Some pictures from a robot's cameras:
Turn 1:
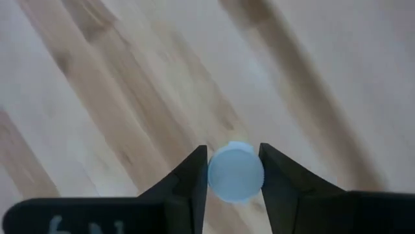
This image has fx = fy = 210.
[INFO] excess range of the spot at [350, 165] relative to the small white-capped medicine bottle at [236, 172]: 10.0 cm
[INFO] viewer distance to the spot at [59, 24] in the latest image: 22.3 cm
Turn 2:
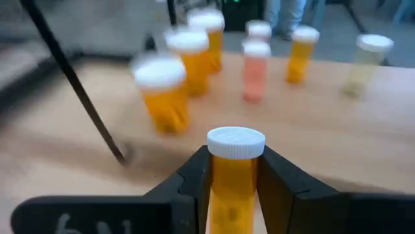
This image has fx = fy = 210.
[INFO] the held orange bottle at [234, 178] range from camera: 9.2 cm
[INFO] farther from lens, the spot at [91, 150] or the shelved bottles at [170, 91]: The spot at [91, 150]
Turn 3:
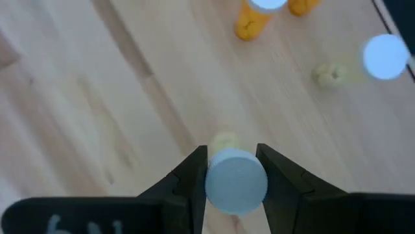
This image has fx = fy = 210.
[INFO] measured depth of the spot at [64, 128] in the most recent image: 22.6 cm
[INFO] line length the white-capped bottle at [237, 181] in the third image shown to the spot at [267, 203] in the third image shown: 1.9 cm
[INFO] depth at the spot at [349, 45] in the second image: 204.3 cm
